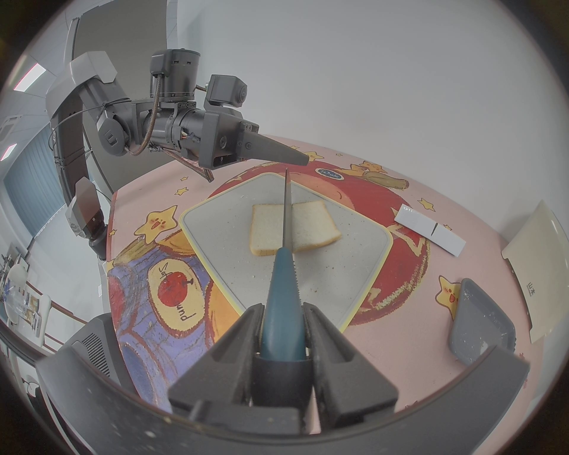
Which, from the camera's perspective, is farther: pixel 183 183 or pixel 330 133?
pixel 330 133

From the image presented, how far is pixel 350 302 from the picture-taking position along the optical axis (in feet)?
0.427

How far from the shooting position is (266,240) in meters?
0.168

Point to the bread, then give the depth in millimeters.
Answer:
(307, 225), 184 millimeters

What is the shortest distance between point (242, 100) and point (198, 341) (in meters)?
0.247

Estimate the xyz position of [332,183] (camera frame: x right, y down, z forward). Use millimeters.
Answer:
(96, -87, 290)

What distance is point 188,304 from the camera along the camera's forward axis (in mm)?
131

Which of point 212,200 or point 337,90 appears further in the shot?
point 337,90

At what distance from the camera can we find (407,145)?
0.963 feet

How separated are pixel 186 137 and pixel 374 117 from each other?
42.8cm

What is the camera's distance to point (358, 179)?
0.305m

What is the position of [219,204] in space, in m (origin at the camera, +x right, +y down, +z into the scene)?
(-0.105, -0.037, 0.239)

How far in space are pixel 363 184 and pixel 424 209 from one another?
13.7 cm

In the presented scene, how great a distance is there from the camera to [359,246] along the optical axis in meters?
0.177

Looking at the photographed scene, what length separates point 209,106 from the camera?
129 millimetres

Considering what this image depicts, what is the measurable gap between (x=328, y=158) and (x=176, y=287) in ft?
1.399

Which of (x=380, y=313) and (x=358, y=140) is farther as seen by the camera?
(x=358, y=140)

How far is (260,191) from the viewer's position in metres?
0.263
